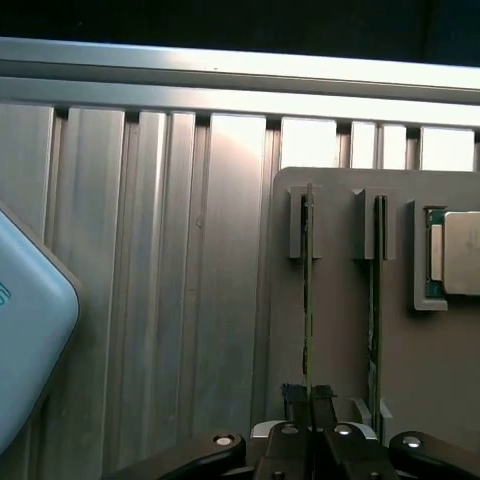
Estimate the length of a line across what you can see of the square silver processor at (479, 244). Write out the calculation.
Real size ≈ 4.2 cm
Edges: (479, 212), (479, 295)
Size in pixels = 295 − 212 = 83 px
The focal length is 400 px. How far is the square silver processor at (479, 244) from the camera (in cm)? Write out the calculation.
Distance = focal length × real size ÷ size in pixels = 400 × 4.2 ÷ 83 = 20.2 cm
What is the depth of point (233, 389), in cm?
21.6
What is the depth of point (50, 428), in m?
0.21
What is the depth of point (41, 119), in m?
0.22
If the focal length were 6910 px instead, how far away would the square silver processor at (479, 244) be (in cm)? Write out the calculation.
Distance = focal length × real size ÷ size in pixels = 6910 × 4.2 ÷ 83 = 349.7 cm
